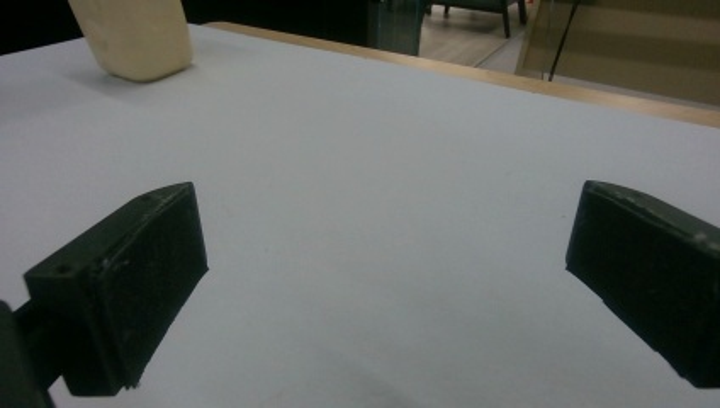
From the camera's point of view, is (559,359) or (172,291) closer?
(172,291)

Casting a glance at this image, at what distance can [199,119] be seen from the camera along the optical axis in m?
0.328

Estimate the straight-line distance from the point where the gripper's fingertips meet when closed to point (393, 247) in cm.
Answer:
9.6

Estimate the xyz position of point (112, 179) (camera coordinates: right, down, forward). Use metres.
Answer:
(-0.173, -0.017, 0.258)

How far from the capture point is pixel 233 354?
0.515 ft

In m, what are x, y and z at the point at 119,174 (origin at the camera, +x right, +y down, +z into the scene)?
(-0.172, -0.021, 0.263)

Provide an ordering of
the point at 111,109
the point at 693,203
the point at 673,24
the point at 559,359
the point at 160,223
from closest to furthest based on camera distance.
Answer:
the point at 160,223 → the point at 559,359 → the point at 693,203 → the point at 111,109 → the point at 673,24

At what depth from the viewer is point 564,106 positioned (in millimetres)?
345

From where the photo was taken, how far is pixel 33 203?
239mm

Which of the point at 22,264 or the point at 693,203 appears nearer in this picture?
the point at 22,264

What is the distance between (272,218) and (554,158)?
20.8 cm

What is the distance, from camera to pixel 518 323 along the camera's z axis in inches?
6.56

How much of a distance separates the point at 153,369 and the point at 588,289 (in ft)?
0.662

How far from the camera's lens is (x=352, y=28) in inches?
60.38

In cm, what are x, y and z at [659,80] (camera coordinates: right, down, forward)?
(101.8, -41.6, 124.2)

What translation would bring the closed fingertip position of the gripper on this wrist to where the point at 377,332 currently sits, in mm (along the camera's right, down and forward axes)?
(-1, 51, 52)

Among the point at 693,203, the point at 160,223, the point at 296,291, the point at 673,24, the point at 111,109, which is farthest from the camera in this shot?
the point at 673,24

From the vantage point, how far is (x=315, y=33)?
1.466 meters

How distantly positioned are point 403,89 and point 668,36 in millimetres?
1293

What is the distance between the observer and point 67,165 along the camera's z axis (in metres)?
0.272

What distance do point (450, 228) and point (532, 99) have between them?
21.6cm

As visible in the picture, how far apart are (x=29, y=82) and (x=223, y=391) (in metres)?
0.453

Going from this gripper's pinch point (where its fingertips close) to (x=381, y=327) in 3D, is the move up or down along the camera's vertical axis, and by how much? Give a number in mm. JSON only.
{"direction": "down", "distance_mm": 49}

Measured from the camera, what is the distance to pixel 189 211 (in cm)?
8.0

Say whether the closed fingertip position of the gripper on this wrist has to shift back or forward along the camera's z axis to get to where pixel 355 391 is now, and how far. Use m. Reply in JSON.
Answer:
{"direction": "forward", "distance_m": 0.032}

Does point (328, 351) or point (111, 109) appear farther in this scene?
point (111, 109)
